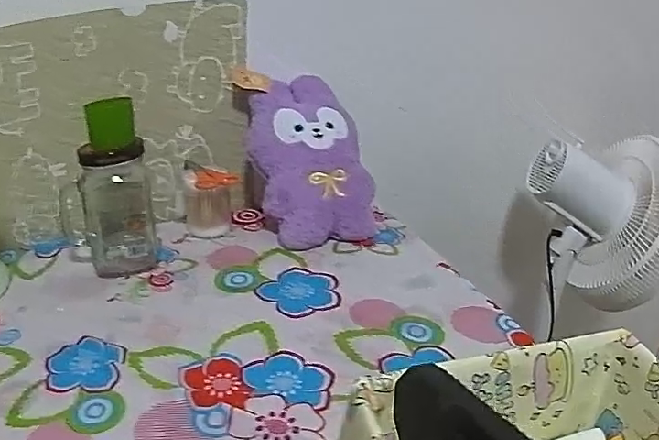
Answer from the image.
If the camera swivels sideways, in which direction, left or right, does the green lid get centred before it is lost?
left
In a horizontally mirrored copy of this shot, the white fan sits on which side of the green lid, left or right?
left
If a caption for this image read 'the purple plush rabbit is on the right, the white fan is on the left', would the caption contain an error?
yes
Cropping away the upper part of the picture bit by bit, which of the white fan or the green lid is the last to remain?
the white fan
